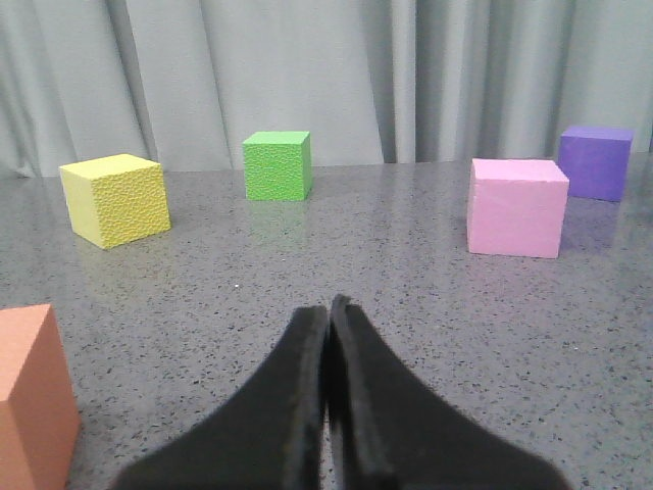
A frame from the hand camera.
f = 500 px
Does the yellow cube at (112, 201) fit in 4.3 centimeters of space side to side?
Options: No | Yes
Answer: No
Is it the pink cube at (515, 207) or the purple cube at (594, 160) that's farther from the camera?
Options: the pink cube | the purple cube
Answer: the purple cube
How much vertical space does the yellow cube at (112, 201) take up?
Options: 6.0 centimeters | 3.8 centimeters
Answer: 6.0 centimeters
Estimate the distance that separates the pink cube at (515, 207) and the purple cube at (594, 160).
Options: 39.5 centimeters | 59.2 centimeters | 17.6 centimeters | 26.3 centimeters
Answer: 17.6 centimeters
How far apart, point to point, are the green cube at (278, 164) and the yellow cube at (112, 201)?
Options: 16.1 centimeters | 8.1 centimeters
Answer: 16.1 centimeters
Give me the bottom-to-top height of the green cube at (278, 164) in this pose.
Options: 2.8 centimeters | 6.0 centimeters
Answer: 6.0 centimeters
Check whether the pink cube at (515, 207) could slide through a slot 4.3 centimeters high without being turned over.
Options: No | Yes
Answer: No
